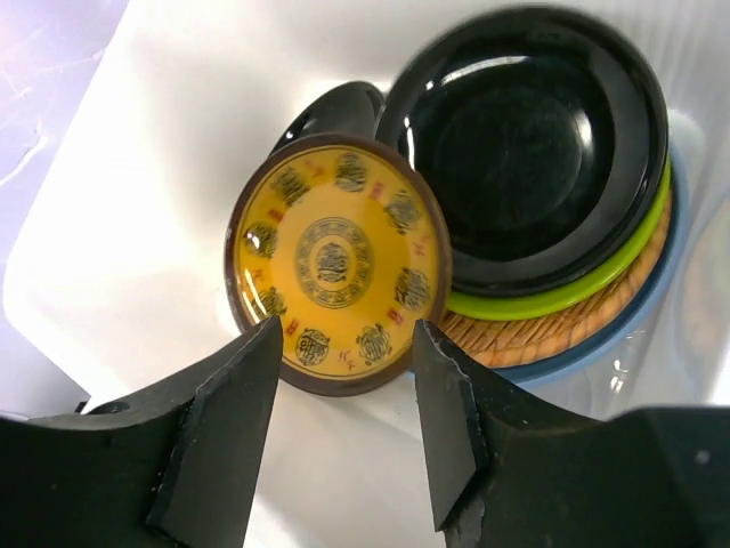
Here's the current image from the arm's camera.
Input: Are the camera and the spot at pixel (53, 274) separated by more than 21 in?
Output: nope
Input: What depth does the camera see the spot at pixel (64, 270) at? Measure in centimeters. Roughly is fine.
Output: 27
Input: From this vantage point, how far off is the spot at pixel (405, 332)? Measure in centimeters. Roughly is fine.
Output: 23
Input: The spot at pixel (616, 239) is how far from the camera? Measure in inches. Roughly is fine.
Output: 8
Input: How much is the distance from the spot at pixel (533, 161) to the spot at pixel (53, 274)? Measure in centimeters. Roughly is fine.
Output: 29
